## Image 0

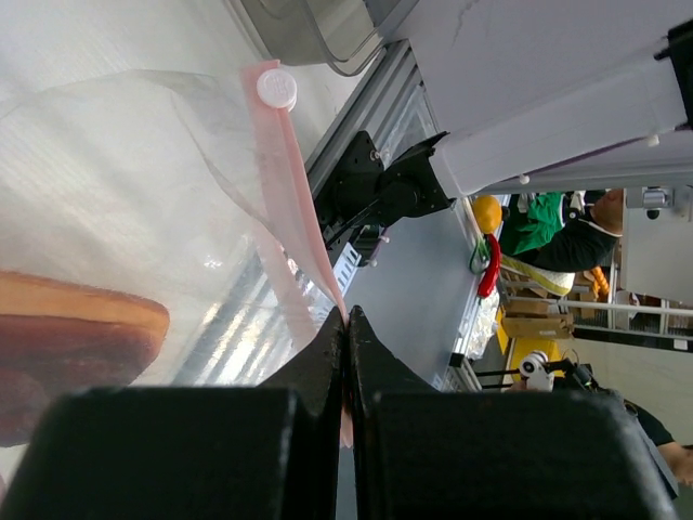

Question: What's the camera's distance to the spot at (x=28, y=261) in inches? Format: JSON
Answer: {"result_in": 10.7}

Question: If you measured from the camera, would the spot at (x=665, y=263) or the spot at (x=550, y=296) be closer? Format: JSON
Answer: {"result": "spot at (x=665, y=263)"}

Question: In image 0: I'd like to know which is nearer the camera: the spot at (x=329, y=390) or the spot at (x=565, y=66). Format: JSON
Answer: {"result": "spot at (x=329, y=390)"}

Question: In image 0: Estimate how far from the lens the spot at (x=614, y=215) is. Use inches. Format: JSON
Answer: {"result_in": 52.1}

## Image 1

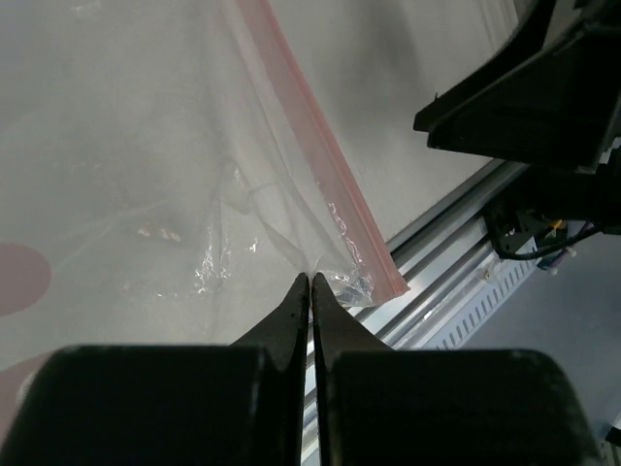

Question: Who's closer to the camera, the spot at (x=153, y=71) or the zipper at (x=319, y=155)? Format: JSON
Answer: {"result": "spot at (x=153, y=71)"}

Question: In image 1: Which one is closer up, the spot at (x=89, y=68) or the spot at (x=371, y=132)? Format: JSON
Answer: {"result": "spot at (x=89, y=68)"}

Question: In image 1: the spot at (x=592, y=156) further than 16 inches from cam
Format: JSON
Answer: {"result": false}

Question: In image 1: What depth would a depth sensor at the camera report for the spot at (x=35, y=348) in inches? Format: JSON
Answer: {"result_in": 8.5}

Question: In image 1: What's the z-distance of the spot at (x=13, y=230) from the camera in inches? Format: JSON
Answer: {"result_in": 8.1}

